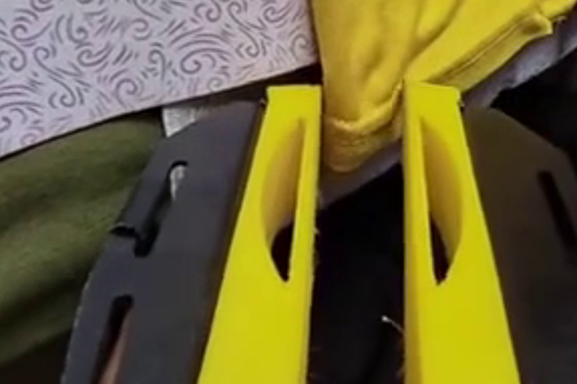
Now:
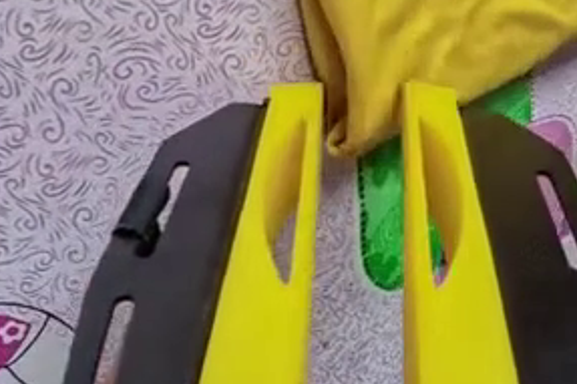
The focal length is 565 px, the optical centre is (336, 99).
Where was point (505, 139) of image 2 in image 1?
on the gripper
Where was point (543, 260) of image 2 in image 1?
on the gripper
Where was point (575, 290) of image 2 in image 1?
on the gripper
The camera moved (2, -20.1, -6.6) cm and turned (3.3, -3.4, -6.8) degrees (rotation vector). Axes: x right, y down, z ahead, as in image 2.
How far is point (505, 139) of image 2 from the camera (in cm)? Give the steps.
Same point in image 1: it moves with the camera, so can't triangulate
Depth ≈ 10.6 cm
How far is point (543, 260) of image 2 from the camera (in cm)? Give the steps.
Same point in image 1: it moves with the camera, so can't triangulate
Depth ≈ 8.2 cm
